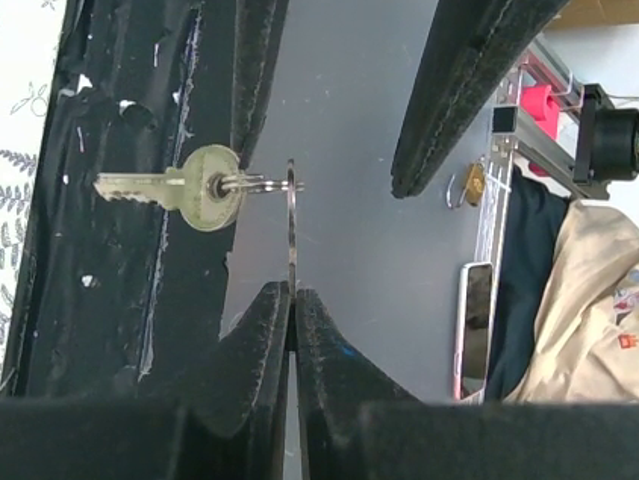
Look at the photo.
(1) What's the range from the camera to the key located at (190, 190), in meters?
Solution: 0.148
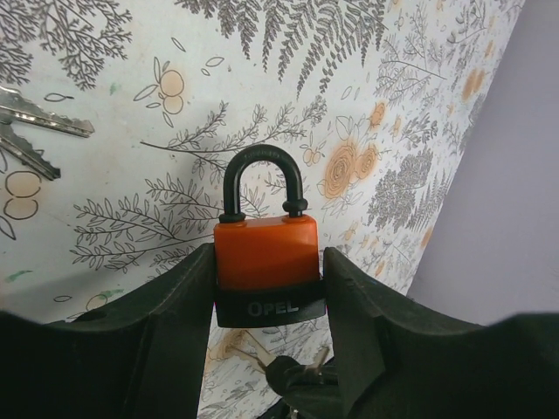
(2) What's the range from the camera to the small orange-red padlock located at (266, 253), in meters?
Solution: 0.132
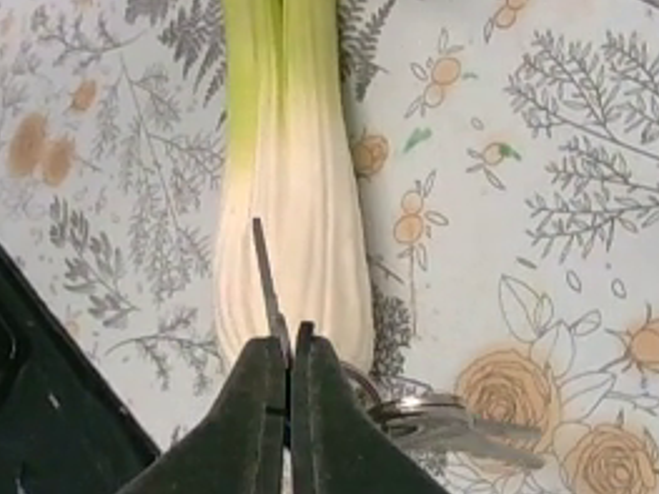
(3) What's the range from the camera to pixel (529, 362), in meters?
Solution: 0.314
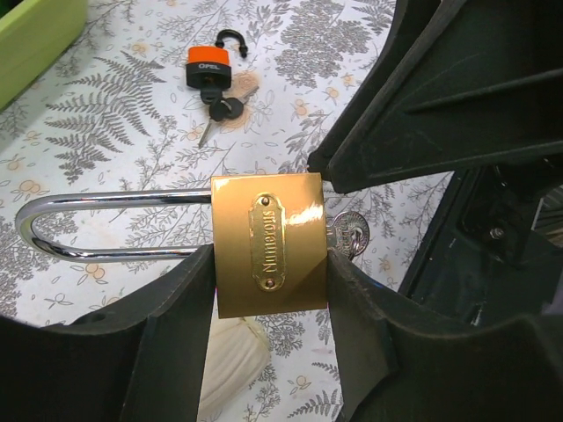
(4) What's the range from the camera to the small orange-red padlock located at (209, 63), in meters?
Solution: 0.344
